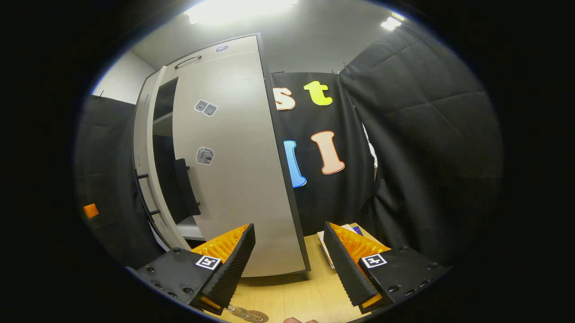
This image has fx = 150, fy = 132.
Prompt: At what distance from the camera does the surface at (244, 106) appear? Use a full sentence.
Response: The distance between the lens and the surface at (244, 106) is 0.279 m.

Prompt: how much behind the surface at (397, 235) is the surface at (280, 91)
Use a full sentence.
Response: The front-to-back separation from the surface at (397, 235) back to the surface at (280, 91) is 0.274 m.

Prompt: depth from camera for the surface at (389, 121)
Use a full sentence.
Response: The surface at (389, 121) is at a depth of 0.613 m.

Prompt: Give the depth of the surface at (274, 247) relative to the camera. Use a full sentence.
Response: Measured from the camera, the surface at (274, 247) is 0.309 m away.

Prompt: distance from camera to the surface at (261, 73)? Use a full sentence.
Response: The distance between the camera and the surface at (261, 73) comes out to 0.280 m.

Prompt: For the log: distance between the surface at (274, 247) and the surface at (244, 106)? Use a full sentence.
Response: From the surface at (274, 247) to the surface at (244, 106) it is 0.394 m.

